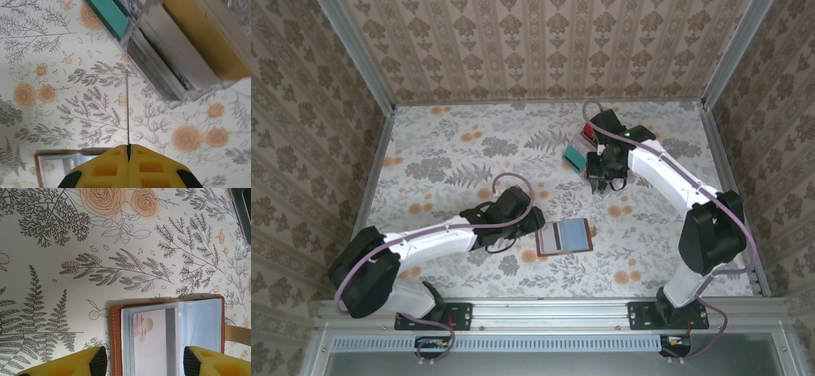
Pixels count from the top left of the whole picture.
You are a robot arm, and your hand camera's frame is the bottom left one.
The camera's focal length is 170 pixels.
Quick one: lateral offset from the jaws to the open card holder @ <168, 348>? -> Should be 2.5 cm right.
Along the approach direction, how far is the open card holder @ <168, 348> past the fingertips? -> Approximately 6.0 cm.
